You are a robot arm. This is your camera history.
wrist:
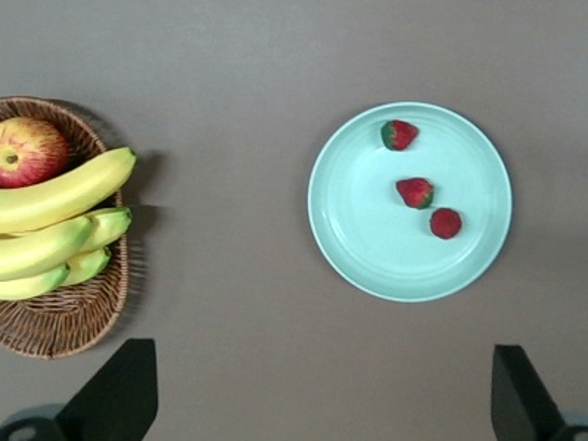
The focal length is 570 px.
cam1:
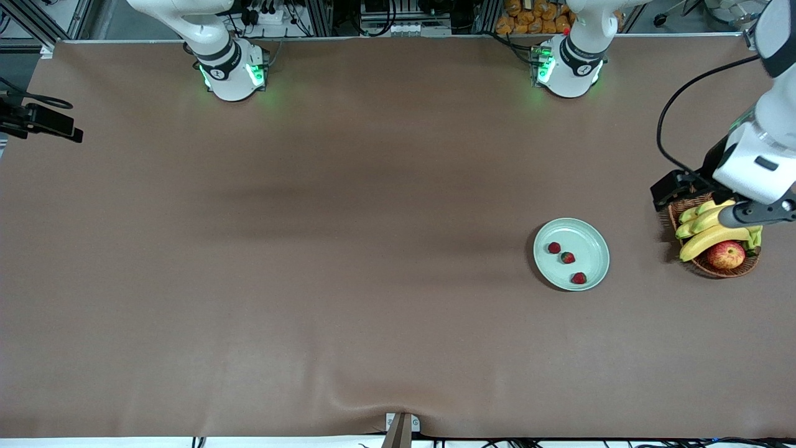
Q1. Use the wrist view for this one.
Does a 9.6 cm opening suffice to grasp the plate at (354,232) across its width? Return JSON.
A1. {"result": false}

